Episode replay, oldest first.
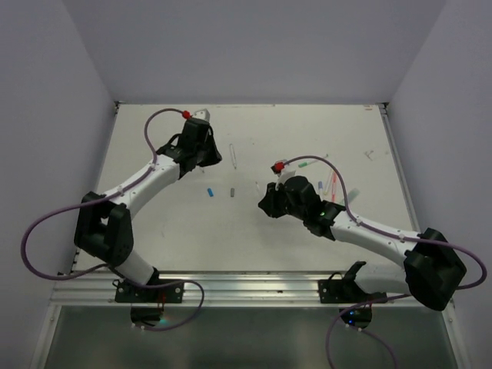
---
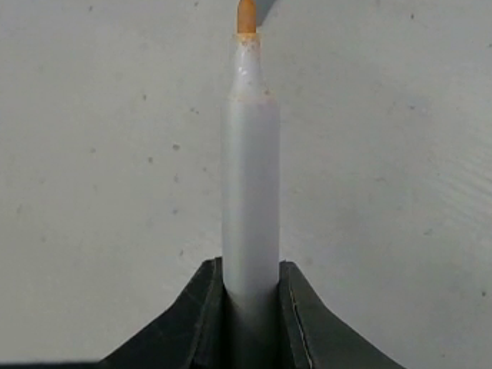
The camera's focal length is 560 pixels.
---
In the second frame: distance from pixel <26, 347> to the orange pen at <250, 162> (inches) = 10
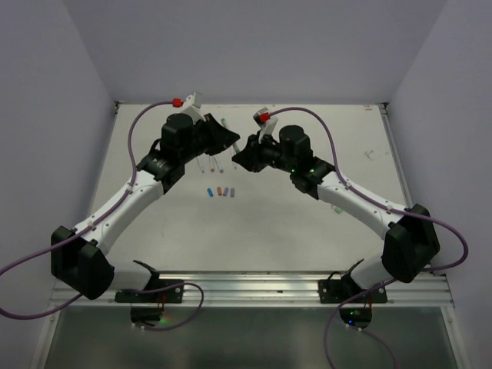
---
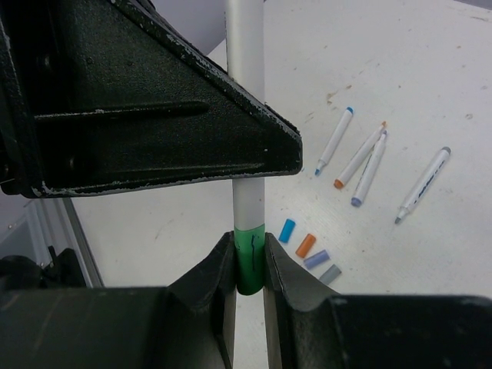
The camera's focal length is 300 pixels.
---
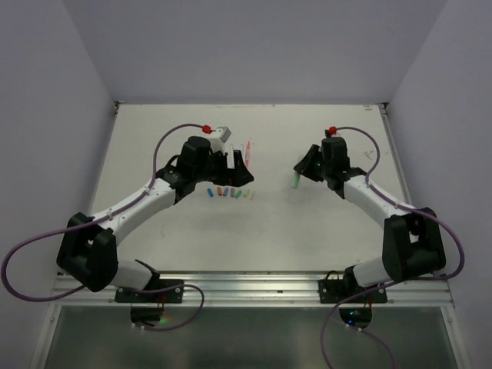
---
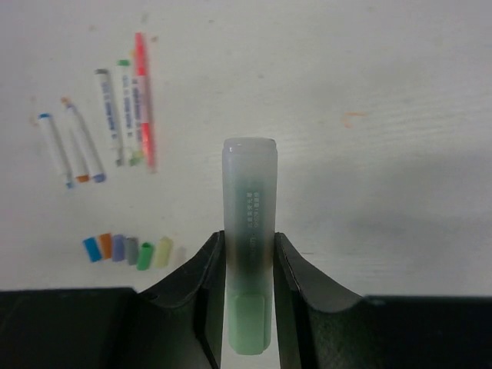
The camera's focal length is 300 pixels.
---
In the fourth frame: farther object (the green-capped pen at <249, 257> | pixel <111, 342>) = green-capped pen at <249, 257>
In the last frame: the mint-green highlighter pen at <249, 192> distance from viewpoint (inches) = 5
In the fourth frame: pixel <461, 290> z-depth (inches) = 12
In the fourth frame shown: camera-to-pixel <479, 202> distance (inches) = 13
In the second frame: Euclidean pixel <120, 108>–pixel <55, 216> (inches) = 3
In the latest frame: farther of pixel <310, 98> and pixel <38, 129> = pixel <38, 129>
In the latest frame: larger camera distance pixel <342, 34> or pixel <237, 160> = pixel <342, 34>
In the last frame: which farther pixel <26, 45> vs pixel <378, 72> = pixel <26, 45>
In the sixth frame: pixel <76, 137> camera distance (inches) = 15
